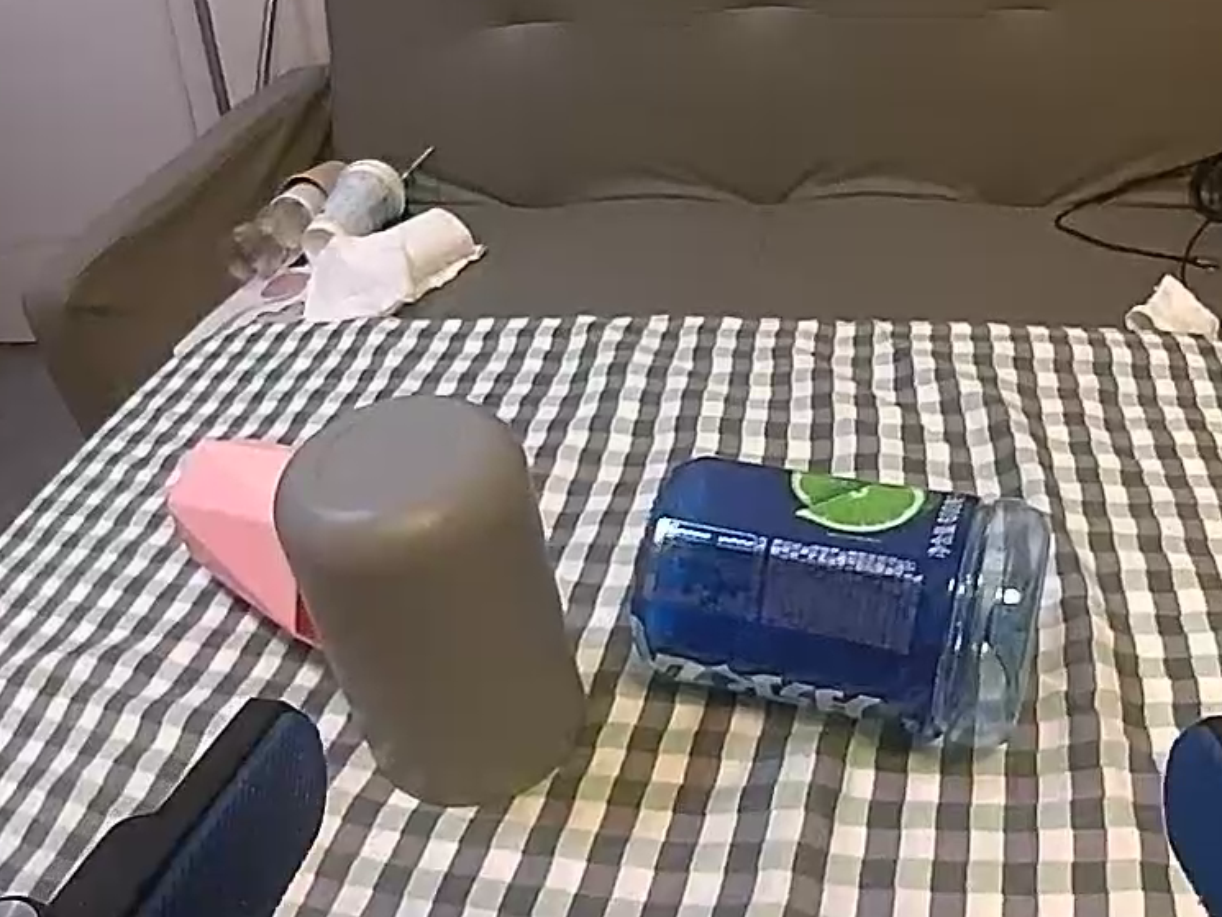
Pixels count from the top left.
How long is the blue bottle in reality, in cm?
10.8 centimetres.

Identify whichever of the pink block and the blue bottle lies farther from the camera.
The pink block.

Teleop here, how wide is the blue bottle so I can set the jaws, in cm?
6.4 centimetres.

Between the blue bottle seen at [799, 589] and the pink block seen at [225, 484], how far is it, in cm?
20.3 centimetres.

